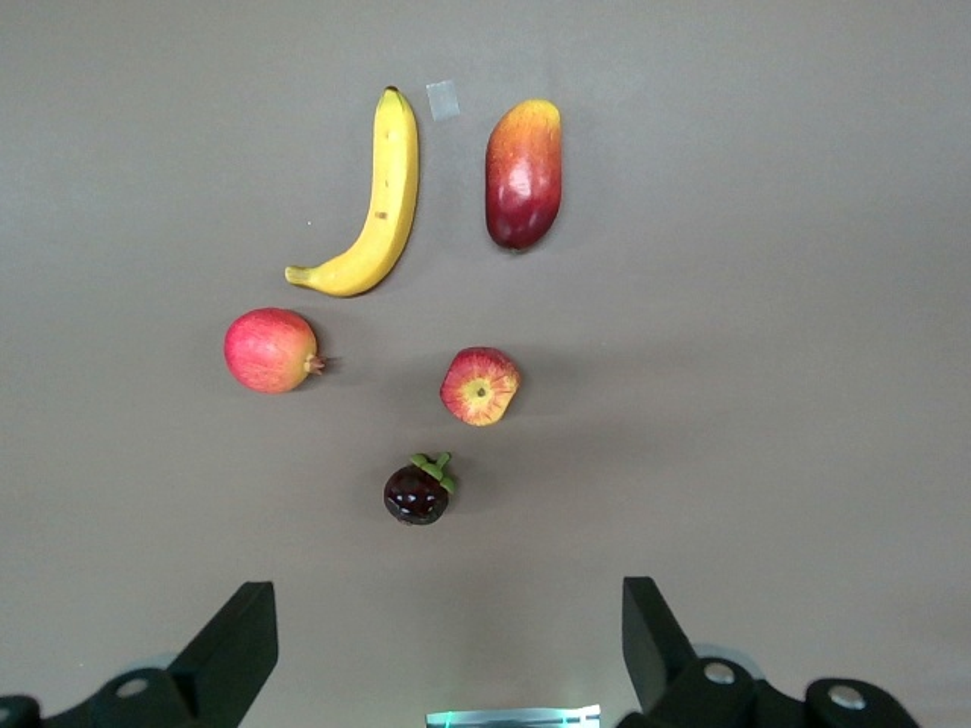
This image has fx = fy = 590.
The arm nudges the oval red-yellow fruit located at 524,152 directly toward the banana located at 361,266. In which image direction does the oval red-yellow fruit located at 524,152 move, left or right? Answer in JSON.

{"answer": "left"}

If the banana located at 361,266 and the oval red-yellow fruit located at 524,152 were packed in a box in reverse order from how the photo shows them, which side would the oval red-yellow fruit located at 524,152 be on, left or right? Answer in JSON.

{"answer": "left"}

